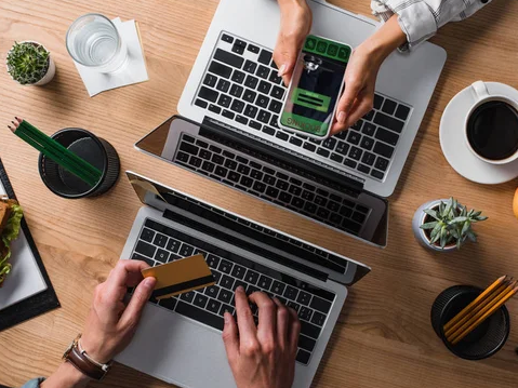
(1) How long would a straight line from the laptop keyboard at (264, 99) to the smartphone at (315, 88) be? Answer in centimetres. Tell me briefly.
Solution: About 8.1cm.
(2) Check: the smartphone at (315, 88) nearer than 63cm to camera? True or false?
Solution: false
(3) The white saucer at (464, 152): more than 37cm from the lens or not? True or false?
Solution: true
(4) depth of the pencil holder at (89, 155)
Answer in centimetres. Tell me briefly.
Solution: Estimated at 87.3cm.
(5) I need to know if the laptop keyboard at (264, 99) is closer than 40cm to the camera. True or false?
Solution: false
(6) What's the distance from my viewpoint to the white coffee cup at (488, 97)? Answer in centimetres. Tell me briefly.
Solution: Approximately 84.1cm.
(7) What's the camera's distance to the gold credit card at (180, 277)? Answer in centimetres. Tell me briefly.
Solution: The depth is 82.0cm.
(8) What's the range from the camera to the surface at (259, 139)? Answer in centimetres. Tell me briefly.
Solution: It's roughly 86.9cm from the lens.
